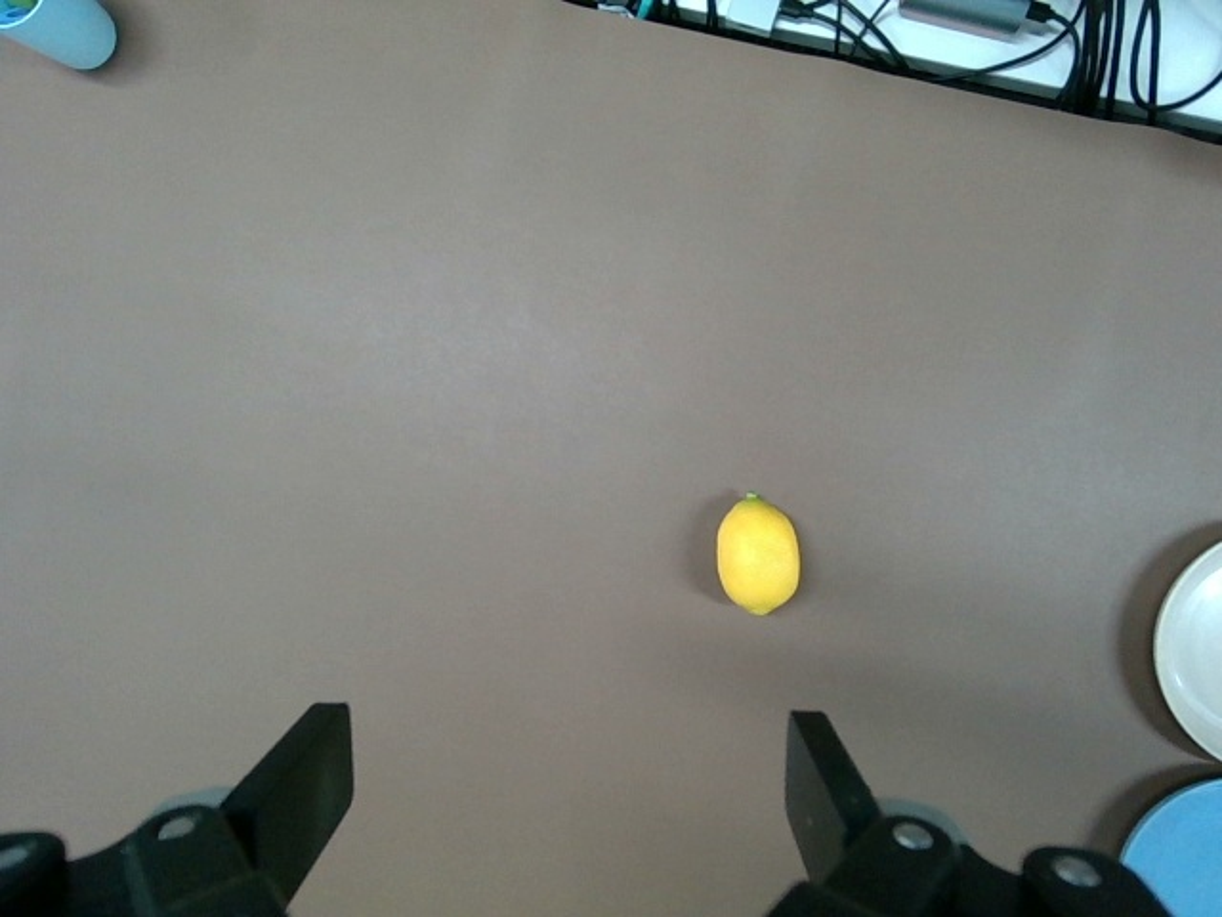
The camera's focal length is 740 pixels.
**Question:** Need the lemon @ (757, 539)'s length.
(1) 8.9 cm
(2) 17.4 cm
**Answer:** 1

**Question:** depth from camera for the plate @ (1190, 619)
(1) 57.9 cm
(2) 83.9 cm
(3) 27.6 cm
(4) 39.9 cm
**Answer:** 1

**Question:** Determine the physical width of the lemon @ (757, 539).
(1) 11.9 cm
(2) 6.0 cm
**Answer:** 2

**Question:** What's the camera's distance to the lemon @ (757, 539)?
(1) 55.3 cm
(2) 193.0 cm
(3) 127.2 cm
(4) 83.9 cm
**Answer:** 1

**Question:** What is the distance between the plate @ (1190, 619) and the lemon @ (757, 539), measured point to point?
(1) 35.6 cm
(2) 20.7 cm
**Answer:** 1

